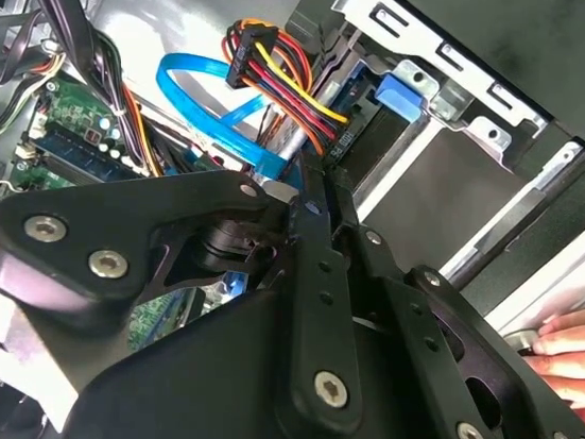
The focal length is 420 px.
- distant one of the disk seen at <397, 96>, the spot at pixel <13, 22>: the spot at pixel <13, 22>
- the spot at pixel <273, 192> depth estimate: 5.1 in
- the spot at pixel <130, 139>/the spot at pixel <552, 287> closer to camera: the spot at pixel <130, 139>
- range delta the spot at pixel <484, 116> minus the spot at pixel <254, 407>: 3.4 in
